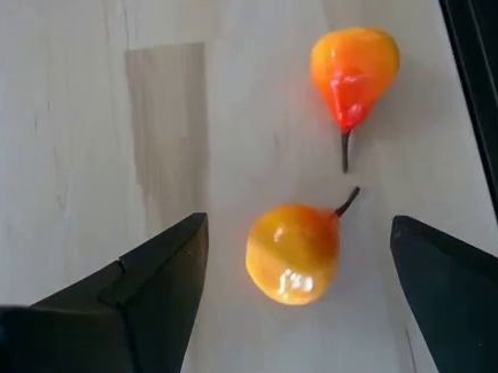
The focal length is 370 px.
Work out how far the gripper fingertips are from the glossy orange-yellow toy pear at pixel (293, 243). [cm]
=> Around 0.3 cm to the glossy orange-yellow toy pear at pixel (293, 243).
